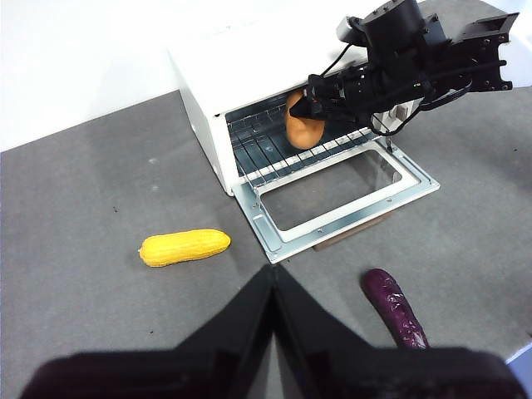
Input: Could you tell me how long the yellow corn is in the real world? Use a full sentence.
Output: The actual length of the yellow corn is close to 137 mm.
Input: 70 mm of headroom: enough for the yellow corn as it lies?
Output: yes
